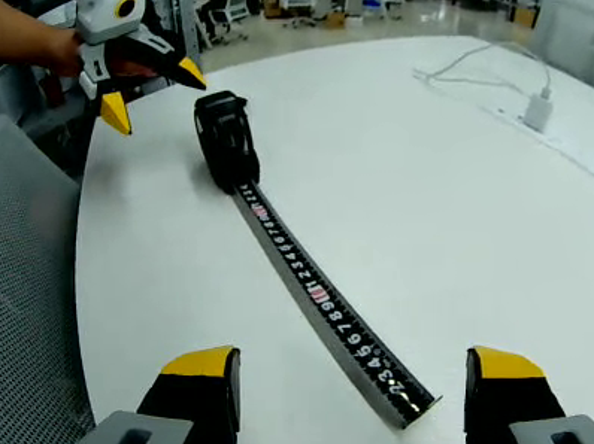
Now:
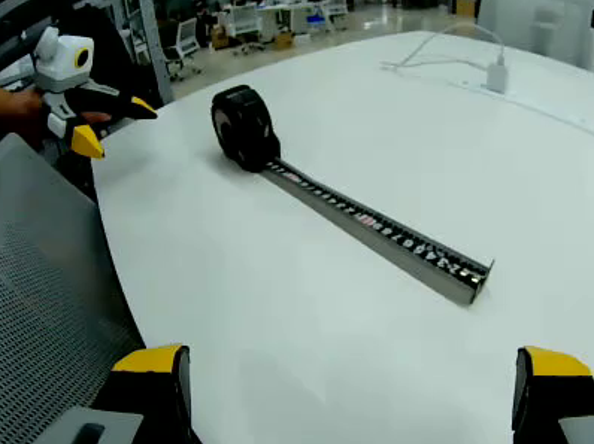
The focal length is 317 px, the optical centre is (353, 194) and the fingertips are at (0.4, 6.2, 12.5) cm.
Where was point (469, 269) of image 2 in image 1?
[412, 393]
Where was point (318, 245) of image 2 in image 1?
[264, 299]
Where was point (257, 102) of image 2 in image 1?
[234, 117]
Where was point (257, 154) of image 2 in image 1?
[232, 174]
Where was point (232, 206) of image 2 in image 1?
[195, 229]
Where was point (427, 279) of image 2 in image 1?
[363, 384]
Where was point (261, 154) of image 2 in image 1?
[235, 175]
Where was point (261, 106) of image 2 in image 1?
[238, 123]
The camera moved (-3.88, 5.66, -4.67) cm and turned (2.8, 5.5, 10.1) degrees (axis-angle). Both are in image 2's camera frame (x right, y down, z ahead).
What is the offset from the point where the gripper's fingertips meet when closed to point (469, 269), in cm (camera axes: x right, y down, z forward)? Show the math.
Same point in image 1: (412, 393)
Lens distortion: too large to triangulate
Depth ≈ 19.4 cm
Right of the camera ≈ 7.6 cm
Down from the camera ≈ 4.9 cm
From the fingertips = (right, down, depth) - fingertips = (7.6, 4.9, 19.4) - (0.4, 6.2, 12.5) = (7.2, -1.3, 6.9) cm
Would closing now pinch that exact spot? no
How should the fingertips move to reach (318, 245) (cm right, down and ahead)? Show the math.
Same point in image 1: (264, 299)
Lens distortion: too large to triangulate
Depth ≈ 22.9 cm
Right of the camera = (x - centre x) · depth / focal length = (318 - 353) · 22.9 / 317 = -2.5 cm
Down from the camera = (y - centre y) · depth / focal length = (245 - 194) · 22.9 / 317 = 3.7 cm
From the fingertips = (right, down, depth) - fingertips = (-2.5, 3.7, 22.9) - (0.4, 6.2, 12.5) = (-2.9, -2.5, 10.4) cm
Would closing now pinch that exact spot? no
